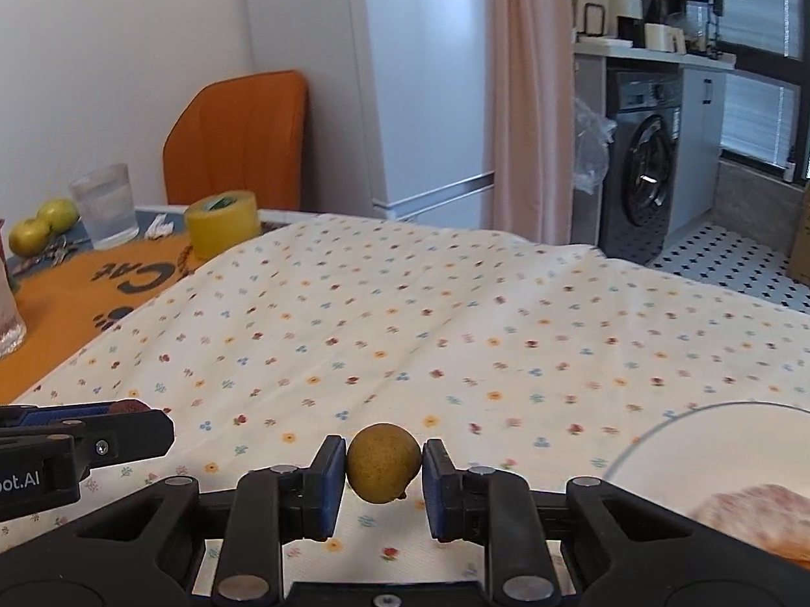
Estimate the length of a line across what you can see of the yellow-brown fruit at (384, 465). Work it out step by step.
Physical size ≈ 2.4 cm
Endpoints: (384, 423), (384, 503)
Size in the image = 503 - 423 = 80 px
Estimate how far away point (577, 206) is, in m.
1.413
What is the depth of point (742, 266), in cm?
177.7
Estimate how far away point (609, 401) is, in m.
0.263
